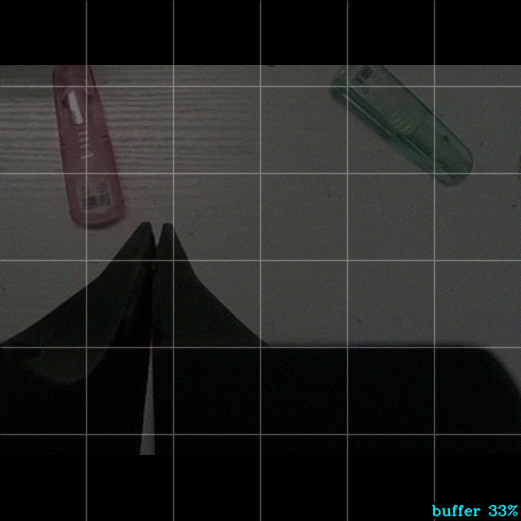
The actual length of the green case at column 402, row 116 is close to 0.085 m.
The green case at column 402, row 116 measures 0.027 m across.
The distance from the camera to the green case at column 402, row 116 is 0.319 m.
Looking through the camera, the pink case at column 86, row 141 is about 0.308 m away.
